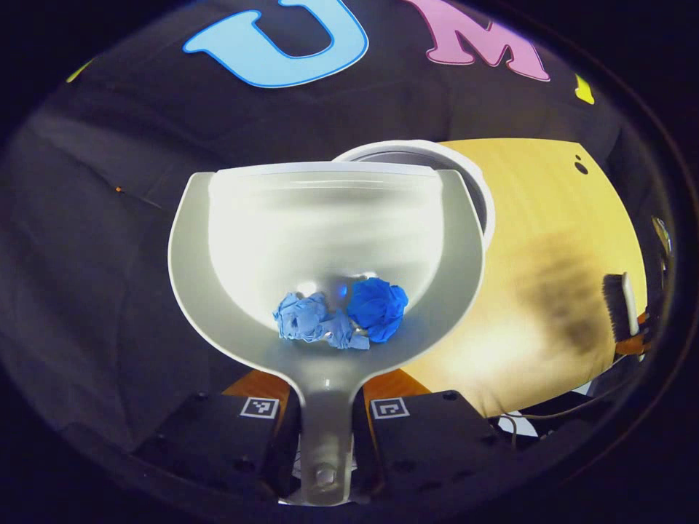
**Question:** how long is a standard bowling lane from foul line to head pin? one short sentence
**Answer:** It's 60 feet, or about 18.3 m, from the foul line to the head pin.

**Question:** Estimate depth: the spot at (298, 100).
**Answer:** 34.2 centimetres.

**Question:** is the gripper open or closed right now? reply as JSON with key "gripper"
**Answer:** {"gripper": "closed"}

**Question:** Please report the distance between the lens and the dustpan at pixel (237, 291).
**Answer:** 14.1 centimetres.

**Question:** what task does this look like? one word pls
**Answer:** Cleaning

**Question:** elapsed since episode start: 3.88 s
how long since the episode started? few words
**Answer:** 3.88 seconds

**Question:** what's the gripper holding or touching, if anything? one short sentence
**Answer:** It's gripping the handle of a light-coloured dustpan.

